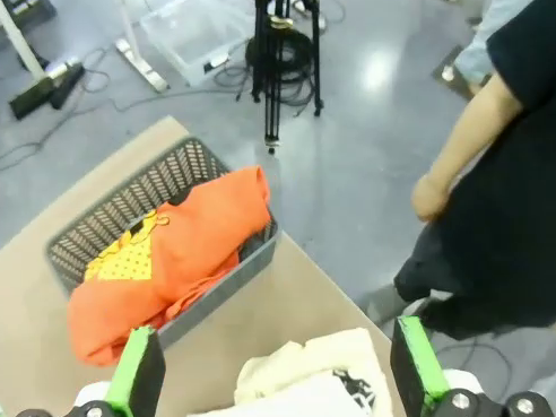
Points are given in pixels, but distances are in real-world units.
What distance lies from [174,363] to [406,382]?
1.821 ft

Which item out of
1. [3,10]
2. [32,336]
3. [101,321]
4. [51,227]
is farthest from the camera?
[3,10]

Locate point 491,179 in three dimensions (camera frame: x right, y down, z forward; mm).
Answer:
(340, -50, 598)

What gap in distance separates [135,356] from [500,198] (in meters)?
0.611

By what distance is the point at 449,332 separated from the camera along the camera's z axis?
1.133 metres

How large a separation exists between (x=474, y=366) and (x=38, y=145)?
2.223 metres

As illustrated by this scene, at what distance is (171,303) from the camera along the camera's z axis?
0.545 m

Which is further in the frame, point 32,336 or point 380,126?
point 380,126

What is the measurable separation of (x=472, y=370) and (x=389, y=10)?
80.36 inches

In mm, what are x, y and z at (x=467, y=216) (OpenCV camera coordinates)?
(335, 12, 678)

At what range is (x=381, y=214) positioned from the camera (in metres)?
1.666

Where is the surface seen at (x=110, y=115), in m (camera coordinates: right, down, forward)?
(-0.827, -0.461, 1.882)

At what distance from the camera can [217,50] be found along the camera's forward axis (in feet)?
6.037

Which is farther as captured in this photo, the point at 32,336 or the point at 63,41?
the point at 63,41

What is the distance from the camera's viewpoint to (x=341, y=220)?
165.1 cm

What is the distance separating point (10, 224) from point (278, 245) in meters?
1.570

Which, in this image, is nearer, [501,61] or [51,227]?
[501,61]

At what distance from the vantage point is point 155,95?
6.336 feet

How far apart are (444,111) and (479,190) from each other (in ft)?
4.780

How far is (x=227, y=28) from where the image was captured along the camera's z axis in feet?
6.581

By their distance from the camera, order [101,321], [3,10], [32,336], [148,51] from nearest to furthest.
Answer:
1. [101,321]
2. [32,336]
3. [3,10]
4. [148,51]

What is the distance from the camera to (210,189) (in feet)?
1.924

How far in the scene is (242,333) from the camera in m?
0.620
